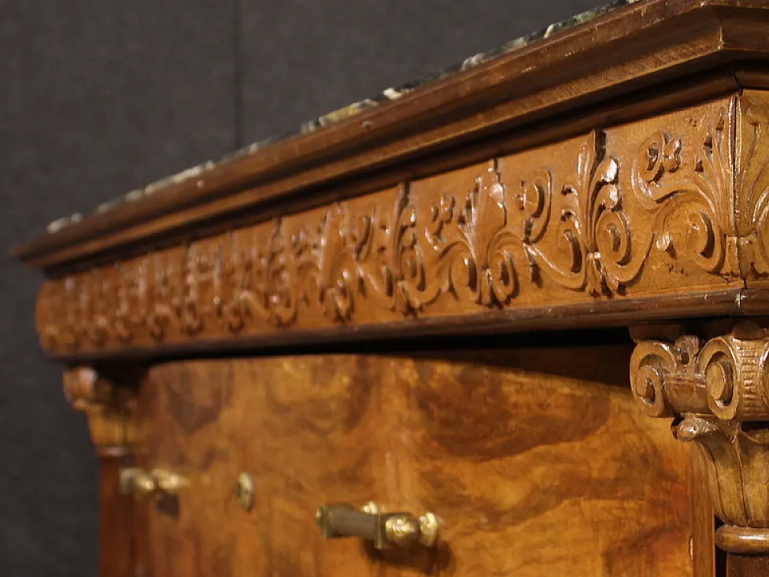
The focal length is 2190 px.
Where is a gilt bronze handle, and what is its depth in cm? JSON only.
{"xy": [378, 525], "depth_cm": 146.0}
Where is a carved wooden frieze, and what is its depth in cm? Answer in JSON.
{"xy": [435, 247], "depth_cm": 135.4}
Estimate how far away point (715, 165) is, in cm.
109.8
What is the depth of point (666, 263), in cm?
113.8
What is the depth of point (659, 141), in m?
1.140
